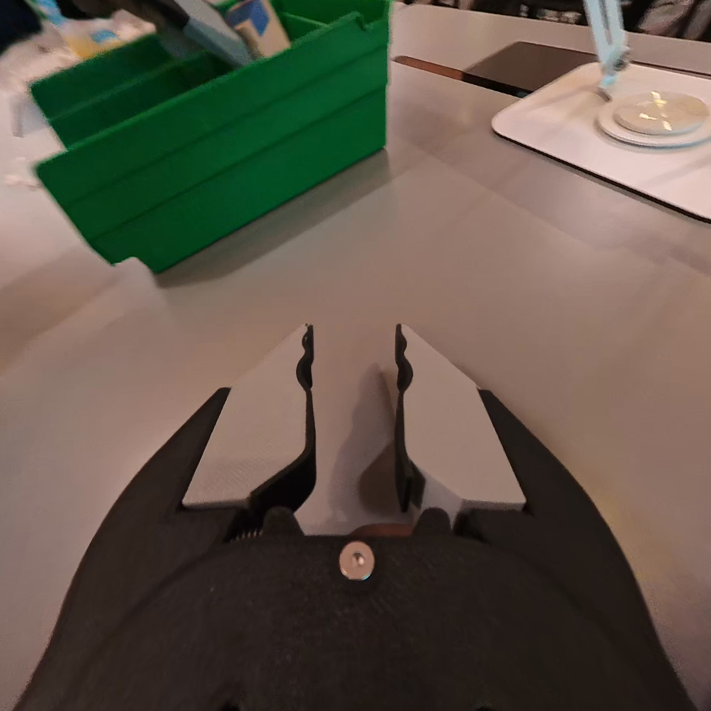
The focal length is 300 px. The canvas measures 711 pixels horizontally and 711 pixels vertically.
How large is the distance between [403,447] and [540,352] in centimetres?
14.3

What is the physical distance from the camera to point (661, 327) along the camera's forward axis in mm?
172

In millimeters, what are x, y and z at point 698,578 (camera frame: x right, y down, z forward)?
(136, 89, 119)

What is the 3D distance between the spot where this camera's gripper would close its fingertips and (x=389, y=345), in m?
0.05

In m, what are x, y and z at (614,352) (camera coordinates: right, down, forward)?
(0.147, -0.002, 0.169)

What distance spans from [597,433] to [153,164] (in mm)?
322

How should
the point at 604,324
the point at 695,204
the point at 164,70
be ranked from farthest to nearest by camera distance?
1. the point at 164,70
2. the point at 695,204
3. the point at 604,324

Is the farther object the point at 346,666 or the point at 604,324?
the point at 604,324

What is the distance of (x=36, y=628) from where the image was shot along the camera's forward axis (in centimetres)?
14.9

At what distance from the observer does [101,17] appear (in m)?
0.24

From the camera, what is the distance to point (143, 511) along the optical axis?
0.198 ft

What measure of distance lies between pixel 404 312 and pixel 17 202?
1.812ft

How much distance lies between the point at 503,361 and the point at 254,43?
1.061ft

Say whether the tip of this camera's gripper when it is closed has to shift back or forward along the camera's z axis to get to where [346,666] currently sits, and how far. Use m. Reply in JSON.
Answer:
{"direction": "back", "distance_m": 0.113}

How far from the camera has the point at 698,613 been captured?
0.11 meters

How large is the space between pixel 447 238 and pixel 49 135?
717mm

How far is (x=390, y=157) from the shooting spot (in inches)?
11.94

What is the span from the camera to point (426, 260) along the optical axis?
22.7cm

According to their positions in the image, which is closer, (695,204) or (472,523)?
(472,523)

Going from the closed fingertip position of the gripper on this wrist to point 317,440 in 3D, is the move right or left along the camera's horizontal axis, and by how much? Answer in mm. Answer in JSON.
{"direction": "left", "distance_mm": 22}

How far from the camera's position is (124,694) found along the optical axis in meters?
0.04

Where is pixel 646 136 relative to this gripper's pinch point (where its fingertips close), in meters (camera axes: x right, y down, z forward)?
(0.236, -0.162, 0.088)

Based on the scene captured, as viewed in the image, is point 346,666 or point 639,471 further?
point 639,471

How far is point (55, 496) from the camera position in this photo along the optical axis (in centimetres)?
18.3

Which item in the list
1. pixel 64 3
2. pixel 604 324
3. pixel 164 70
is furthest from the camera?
pixel 164 70

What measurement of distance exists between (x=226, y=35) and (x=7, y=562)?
1.273ft

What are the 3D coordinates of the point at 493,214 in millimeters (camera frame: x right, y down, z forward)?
(110, -113, 239)
